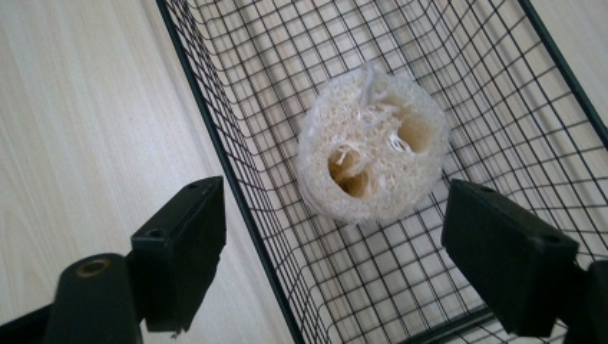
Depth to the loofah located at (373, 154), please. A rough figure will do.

I'd estimate 13 centimetres.

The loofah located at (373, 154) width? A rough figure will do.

Close to 6 centimetres.

